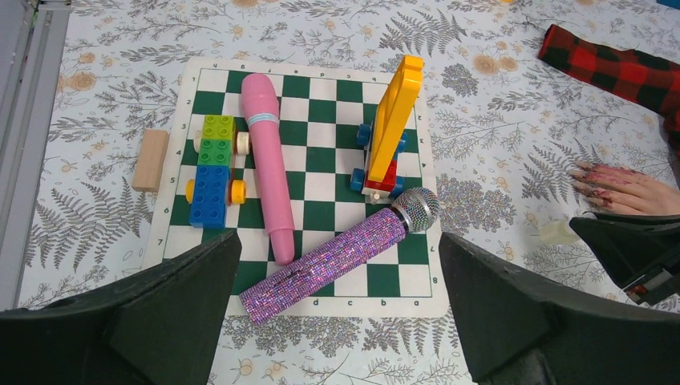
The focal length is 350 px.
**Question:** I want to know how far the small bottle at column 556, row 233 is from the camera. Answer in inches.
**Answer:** About 16.8 inches

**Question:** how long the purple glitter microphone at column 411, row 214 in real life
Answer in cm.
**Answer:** About 23.0 centimetres

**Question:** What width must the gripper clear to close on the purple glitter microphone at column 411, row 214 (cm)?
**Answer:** About 3.7 centimetres

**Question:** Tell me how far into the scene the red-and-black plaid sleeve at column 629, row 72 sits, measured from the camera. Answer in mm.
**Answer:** About 540 millimetres

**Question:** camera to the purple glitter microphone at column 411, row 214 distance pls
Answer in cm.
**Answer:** About 37.6 centimetres

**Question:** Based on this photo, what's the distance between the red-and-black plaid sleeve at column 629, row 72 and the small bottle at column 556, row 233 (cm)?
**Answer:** About 32.6 centimetres

